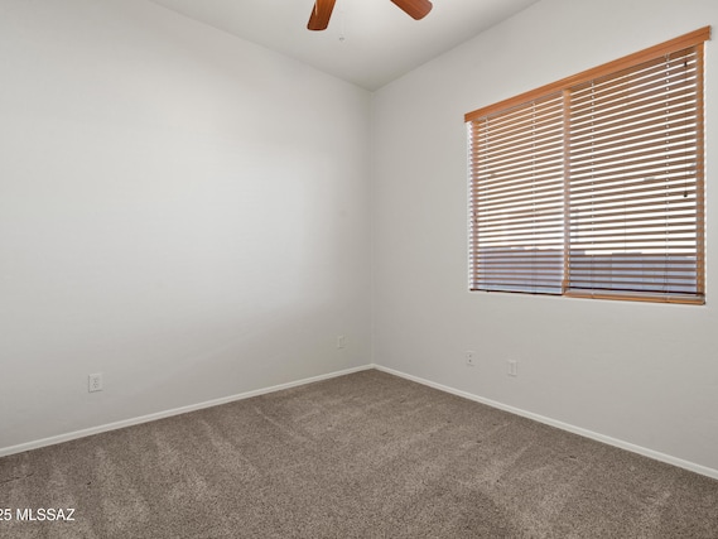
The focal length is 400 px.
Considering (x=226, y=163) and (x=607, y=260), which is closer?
(x=607, y=260)

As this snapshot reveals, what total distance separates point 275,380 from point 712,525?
2.80 meters

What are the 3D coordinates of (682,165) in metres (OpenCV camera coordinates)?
(1.70, -0.54, 2.04)

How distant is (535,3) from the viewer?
261cm

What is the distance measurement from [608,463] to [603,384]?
45cm

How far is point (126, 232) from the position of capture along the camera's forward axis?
265 centimetres

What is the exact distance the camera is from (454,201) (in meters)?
3.22

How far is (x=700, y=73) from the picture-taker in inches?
77.9

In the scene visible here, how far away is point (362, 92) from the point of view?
13.0 ft

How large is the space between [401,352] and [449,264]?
1.01 metres

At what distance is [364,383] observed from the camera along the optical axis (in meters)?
3.55

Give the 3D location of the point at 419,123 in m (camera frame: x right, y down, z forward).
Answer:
(0.54, -1.29, 3.49)

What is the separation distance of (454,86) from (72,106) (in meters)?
2.65

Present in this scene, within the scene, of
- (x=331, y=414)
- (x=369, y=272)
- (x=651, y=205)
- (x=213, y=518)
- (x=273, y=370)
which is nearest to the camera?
(x=213, y=518)

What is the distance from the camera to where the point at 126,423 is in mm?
2654

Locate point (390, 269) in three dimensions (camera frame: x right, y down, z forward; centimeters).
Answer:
(31, 0, 384)

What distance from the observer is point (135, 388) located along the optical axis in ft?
8.89

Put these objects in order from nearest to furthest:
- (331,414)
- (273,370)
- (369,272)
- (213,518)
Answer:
(213,518)
(331,414)
(273,370)
(369,272)

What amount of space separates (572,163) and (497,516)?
2070mm

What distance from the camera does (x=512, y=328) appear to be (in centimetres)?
282

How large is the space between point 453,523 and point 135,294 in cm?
233

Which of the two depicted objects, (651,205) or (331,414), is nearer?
(651,205)

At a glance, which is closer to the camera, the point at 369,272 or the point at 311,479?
the point at 311,479
